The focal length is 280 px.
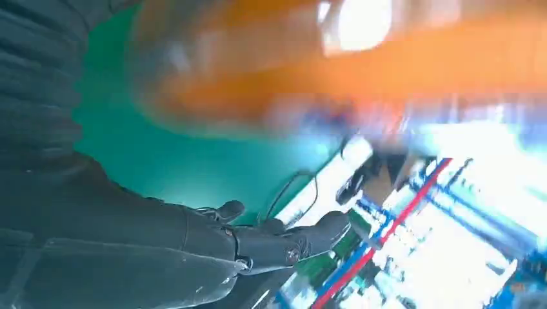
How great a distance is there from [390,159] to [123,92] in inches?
37.07

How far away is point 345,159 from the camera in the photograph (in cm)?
82.6

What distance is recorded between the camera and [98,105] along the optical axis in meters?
0.271

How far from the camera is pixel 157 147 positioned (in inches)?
13.89

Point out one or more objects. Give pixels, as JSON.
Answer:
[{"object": "bottle", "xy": [361, 71]}]

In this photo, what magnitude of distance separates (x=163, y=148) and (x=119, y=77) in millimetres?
115

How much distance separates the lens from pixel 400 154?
3.212ft

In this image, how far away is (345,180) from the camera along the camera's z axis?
0.941 m

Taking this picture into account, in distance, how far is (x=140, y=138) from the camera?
0.328 meters

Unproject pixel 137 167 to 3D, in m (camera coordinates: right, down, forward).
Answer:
(-0.174, 0.014, 0.354)

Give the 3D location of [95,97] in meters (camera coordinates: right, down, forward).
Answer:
(-0.170, -0.056, 0.265)

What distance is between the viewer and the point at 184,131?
363mm

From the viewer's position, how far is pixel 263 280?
0.726 metres

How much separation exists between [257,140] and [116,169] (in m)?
0.224
